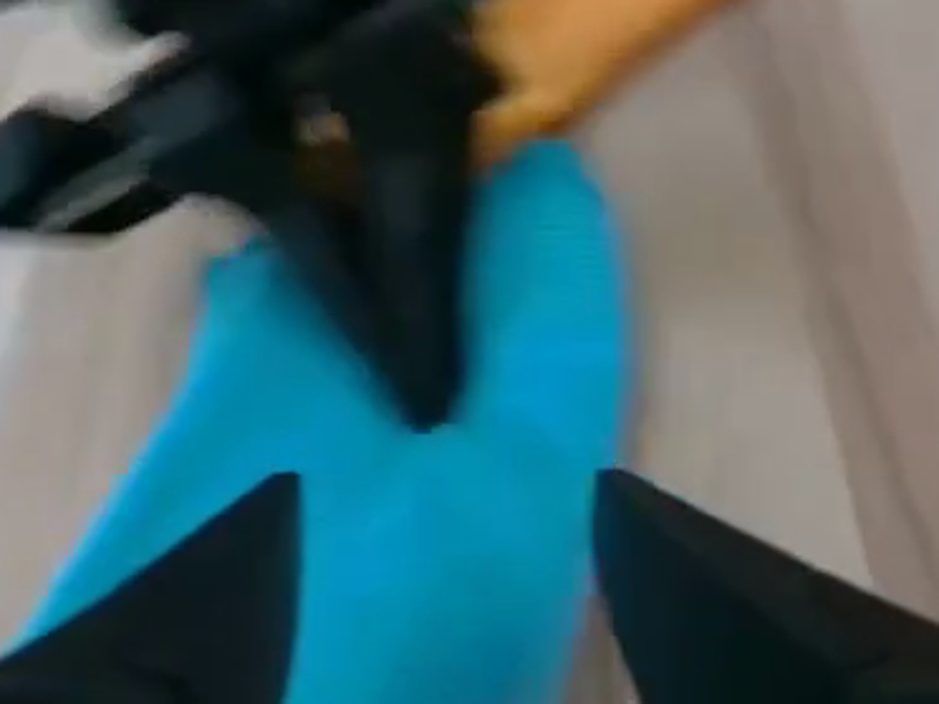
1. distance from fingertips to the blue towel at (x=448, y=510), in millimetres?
53 millimetres.
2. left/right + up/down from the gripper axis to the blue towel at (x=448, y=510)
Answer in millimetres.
Right by 4 millimetres, then down by 26 millimetres.
